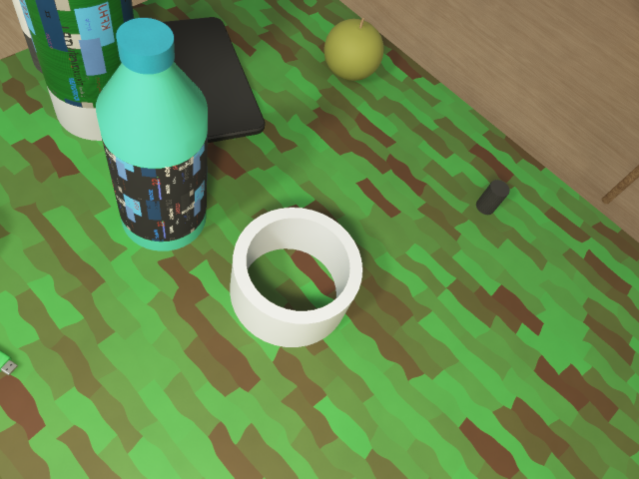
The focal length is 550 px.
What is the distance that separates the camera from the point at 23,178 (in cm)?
44.3

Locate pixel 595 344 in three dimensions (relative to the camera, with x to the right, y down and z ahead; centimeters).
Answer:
(23.1, 8.8, 46.4)

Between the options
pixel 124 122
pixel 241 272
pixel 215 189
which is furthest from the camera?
pixel 215 189

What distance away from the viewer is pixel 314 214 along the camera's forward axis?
1.377ft

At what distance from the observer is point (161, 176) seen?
350 millimetres

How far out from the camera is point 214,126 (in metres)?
0.50

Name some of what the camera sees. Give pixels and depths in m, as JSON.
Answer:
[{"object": "cap", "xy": [492, 197], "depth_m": 0.492}, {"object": "bottle", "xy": [155, 139], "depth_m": 0.325}]

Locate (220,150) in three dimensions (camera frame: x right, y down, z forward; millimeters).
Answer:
(-90, -81, 494)

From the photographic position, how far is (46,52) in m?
0.40

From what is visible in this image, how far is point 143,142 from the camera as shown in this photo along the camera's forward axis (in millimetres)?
324

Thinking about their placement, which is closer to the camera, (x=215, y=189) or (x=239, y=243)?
(x=239, y=243)

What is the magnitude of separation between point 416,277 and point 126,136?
0.26 m

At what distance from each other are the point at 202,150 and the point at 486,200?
0.27 metres

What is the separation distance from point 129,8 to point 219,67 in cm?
14.0

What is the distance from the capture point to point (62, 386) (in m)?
0.37

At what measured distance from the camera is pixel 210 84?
521mm

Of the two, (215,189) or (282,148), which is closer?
(215,189)

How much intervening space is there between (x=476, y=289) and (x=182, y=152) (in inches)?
10.71
